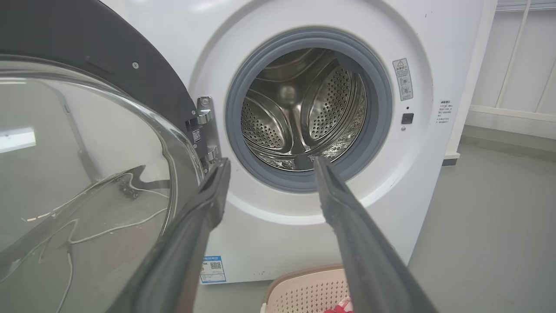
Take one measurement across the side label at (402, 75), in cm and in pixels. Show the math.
Real span ≈ 8.2 cm
Edges: (399, 59), (408, 99)
Span in the image = √((408 - 399)² + (99 - 59)²) = 41 px
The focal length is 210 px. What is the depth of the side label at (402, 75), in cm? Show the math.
Depth = focal length × real span / span in the image = 210 × 8.2 / 41 = 42.0 cm
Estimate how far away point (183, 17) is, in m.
0.341
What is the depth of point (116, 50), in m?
0.240
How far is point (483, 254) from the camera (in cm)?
67.4
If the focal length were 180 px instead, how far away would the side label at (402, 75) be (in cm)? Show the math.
Depth = focal length × real span / span in the image = 180 × 8.2 / 41 = 36.0 cm
